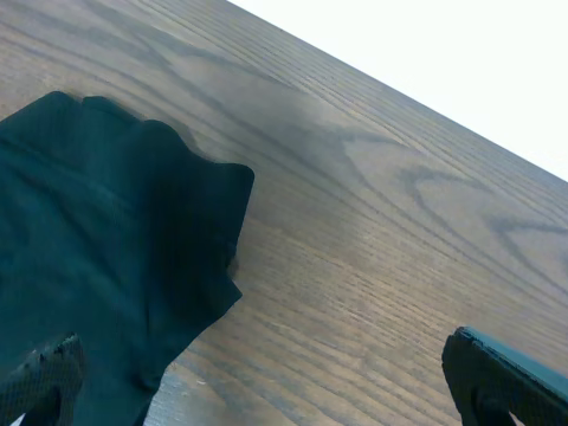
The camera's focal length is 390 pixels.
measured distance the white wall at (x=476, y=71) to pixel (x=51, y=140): 37 cm.
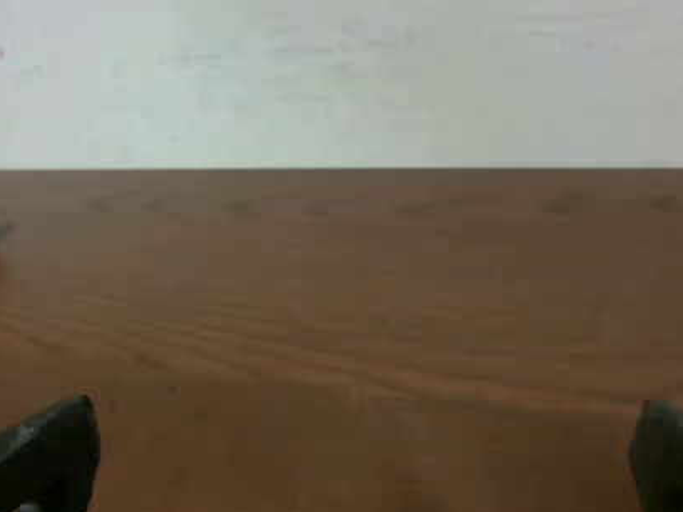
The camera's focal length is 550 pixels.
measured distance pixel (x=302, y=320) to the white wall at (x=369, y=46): 32 cm.
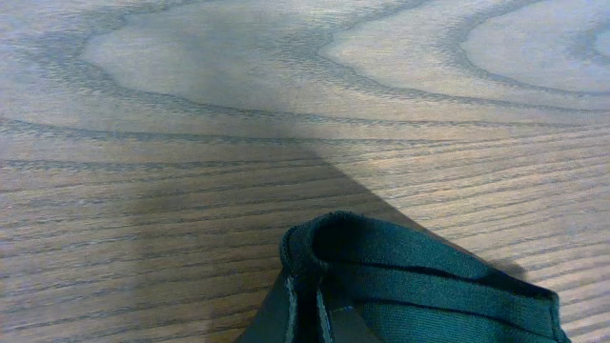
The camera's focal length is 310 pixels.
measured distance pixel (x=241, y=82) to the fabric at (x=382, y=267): 11 cm.
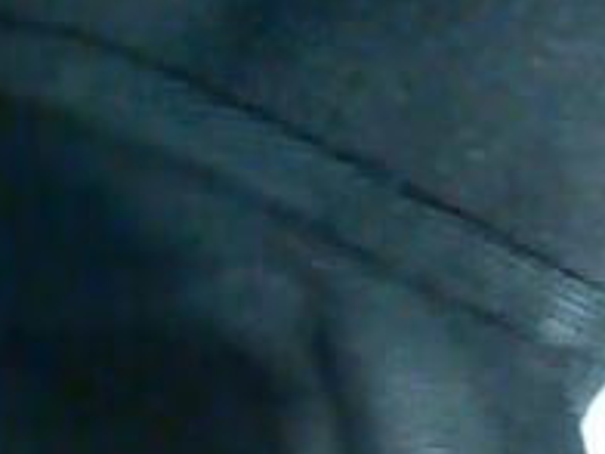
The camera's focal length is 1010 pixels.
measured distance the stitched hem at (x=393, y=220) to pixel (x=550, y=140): 2 cm.
